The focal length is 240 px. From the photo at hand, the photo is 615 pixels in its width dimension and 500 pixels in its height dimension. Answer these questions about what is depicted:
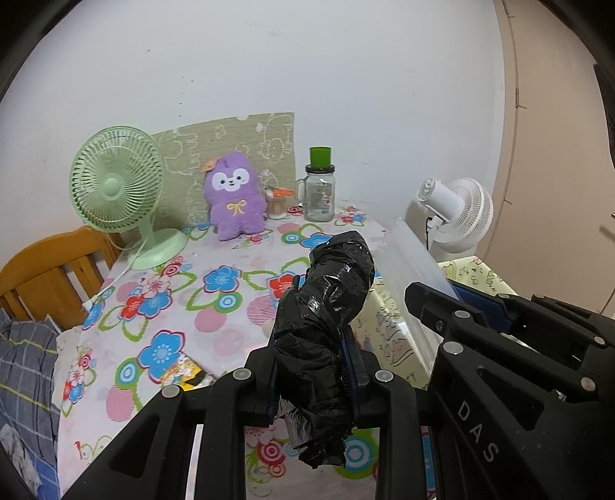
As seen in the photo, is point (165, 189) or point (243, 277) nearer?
point (243, 277)

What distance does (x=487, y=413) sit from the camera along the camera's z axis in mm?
35

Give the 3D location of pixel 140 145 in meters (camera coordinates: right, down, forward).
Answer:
(-0.302, -0.219, 0.298)

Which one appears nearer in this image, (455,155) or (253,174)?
(253,174)

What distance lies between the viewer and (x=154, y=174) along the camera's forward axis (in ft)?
1.14

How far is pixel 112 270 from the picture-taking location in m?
0.45

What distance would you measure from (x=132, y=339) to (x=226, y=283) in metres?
0.20

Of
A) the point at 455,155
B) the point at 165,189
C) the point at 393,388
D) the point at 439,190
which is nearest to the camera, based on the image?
the point at 393,388

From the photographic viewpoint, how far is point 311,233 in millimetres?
547

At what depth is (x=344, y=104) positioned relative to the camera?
0.56m

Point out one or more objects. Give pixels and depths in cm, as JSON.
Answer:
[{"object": "floral table", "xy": [215, 277], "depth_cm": 41.8}]

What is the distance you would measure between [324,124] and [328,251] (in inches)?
24.50

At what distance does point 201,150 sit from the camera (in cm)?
51.8

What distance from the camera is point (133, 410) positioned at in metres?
0.20

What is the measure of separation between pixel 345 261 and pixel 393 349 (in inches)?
5.18

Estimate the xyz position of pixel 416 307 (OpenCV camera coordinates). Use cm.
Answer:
(5.7, 2.1, 11.7)

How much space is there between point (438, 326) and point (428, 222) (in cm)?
74.3

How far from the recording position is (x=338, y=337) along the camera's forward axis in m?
0.09
